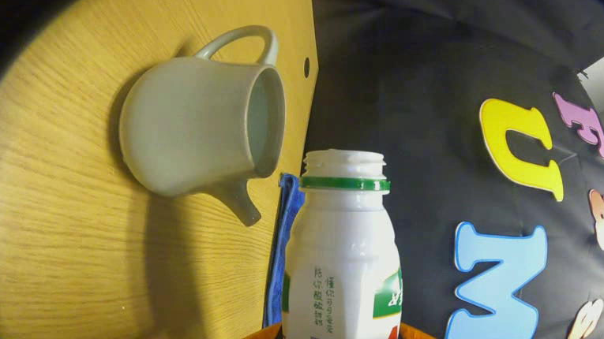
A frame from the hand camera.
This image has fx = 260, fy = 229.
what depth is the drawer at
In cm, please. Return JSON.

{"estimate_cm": null}

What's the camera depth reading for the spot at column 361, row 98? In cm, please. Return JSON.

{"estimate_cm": 59.4}

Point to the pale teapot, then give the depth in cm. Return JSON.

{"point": [200, 126], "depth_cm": 9.2}

